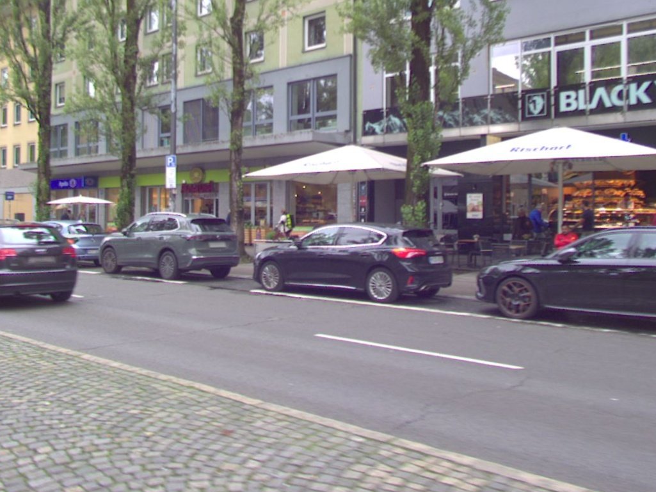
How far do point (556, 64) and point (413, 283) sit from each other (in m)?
17.8

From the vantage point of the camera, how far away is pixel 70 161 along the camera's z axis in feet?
118

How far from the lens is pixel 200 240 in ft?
50.3

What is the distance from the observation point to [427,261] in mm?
11618

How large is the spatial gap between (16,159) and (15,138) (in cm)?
153

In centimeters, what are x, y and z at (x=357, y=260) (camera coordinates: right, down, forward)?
(54, 24, 1188)

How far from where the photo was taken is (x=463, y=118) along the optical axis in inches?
876

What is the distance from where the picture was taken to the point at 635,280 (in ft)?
29.5

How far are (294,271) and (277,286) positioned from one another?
2.01 ft

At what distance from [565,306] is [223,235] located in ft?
28.3

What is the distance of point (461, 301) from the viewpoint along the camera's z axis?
12.4 meters

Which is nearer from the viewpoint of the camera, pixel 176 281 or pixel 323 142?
pixel 176 281

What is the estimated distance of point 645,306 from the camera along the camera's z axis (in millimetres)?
9002

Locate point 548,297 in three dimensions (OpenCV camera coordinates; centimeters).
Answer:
(326, 73, 979)

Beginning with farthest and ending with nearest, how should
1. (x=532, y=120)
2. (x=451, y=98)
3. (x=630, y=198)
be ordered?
1. (x=630, y=198)
2. (x=532, y=120)
3. (x=451, y=98)

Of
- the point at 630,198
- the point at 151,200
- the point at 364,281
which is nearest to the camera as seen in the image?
the point at 364,281

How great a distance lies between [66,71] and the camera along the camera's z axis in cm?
3958

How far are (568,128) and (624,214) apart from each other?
7183mm

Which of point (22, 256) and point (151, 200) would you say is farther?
point (151, 200)

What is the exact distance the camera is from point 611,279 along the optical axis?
9234 mm

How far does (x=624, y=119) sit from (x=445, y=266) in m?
9.23

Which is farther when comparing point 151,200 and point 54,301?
point 151,200

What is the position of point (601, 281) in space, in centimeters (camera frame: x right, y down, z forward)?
(384, 47, 928)
